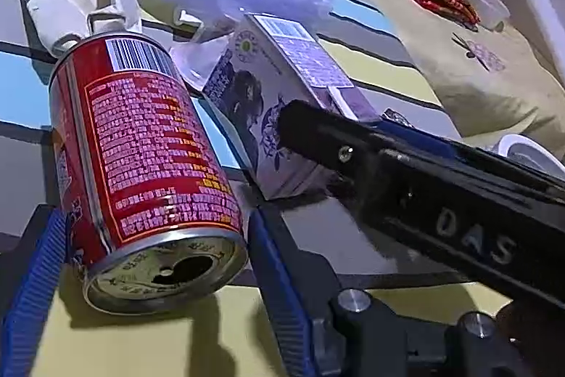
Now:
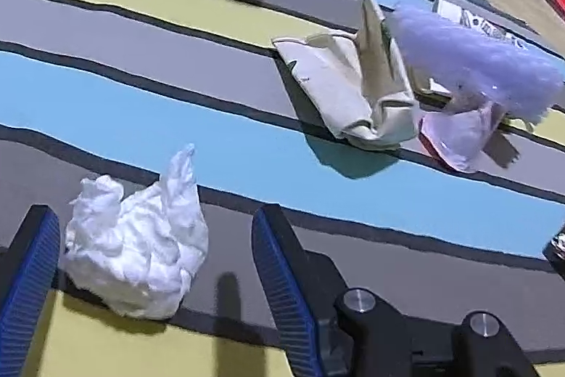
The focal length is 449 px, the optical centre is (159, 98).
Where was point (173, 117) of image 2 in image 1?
out of view
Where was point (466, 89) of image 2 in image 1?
[215, 17]
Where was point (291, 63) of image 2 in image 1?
out of view
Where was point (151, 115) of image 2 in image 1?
out of view
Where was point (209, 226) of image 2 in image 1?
out of view
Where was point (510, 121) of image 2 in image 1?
hidden
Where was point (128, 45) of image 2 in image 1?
out of view
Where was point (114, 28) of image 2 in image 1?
out of view
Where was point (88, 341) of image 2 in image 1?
out of view
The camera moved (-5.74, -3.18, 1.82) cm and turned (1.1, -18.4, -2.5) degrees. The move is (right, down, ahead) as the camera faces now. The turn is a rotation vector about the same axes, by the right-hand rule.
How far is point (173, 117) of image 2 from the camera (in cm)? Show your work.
Match in image 1: out of view, so can't triangulate
Depth: about 19.5 cm
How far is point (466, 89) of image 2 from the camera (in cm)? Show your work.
Match in image 1: (215, 17)
Lens distortion: too large to triangulate
Depth: about 19.8 cm
